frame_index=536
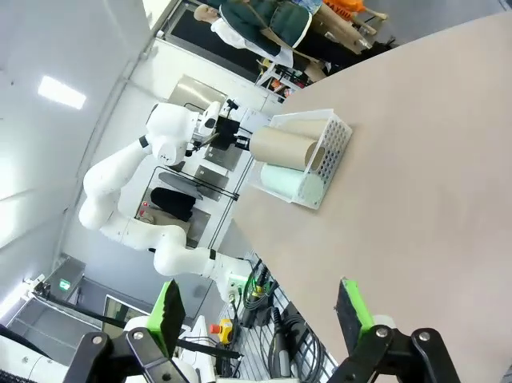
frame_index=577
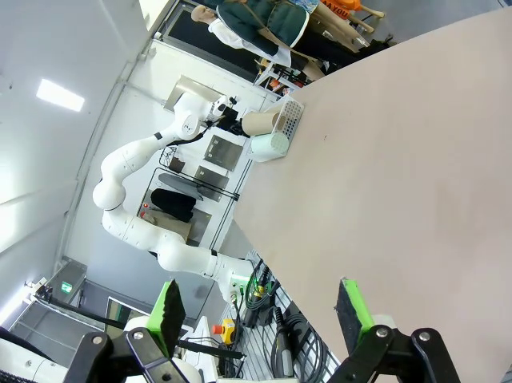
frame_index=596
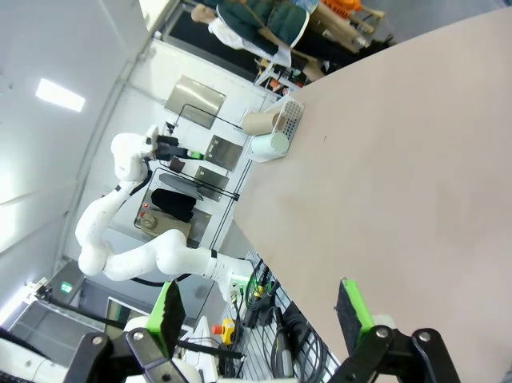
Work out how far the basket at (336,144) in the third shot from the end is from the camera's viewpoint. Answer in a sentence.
I'd estimate 0.58 m.
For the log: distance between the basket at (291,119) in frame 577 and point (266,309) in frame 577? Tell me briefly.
0.63 m or so.
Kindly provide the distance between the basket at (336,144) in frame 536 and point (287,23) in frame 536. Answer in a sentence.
It comes to 1.65 m.
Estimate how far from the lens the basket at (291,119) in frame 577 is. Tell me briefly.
Looks like 0.93 m.
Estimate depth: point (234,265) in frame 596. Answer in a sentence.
Its depth is about 1.11 m.
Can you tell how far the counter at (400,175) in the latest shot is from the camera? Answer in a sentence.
It's roughly 0.41 m from the lens.
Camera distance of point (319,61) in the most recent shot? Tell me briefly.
2.76 m.
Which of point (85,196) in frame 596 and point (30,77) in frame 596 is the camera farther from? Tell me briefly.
point (85,196) in frame 596
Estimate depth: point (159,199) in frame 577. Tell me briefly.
About 3.99 m.
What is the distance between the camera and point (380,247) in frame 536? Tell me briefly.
About 0.39 m.
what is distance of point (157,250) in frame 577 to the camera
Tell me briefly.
1.03 m.
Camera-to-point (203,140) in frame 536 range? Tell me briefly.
Roughly 0.73 m.
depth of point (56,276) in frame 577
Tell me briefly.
3.80 m or so.
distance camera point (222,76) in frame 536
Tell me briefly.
Maybe 4.20 m.
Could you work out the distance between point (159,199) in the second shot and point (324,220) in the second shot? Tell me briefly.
~3.74 m
